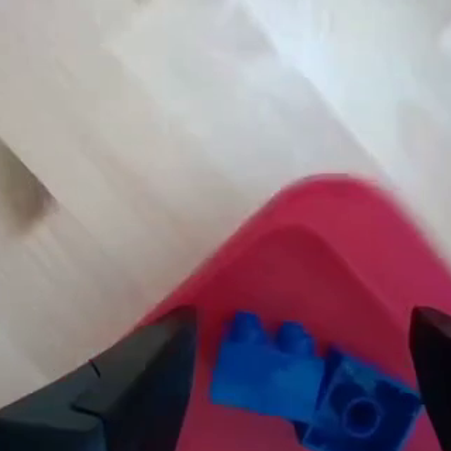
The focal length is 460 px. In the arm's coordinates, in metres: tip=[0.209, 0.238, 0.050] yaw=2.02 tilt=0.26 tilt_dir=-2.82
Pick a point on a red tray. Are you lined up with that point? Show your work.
Red tray: pixel (371, 291)
Where the gripper would land: (284, 278)
Error right in the picture ≈ 0.032 m
Error up in the picture ≈ -0.005 m
Picture right, in the arm's axes = (cos(yaw), sin(yaw)) = (cos(2.02), sin(2.02)) = (-0.434, 0.901)
Picture up, in the arm's axes = (-sin(yaw), cos(yaw)) = (-0.901, -0.434)
Move = error right × picture right + error up × picture up = 0.032 × (-0.434, 0.901) + (-0.005) × (-0.901, -0.434) = (-0.009, 0.031) m
Target = tip + move = (0.209, 0.238) + (-0.009, 0.031) = (0.200, 0.269) m
Distance to move = √((-0.009)² + 0.031²) = 0.032 m
Lined up (within 0.02 m)? 0.032 ≥ 0.02, so no
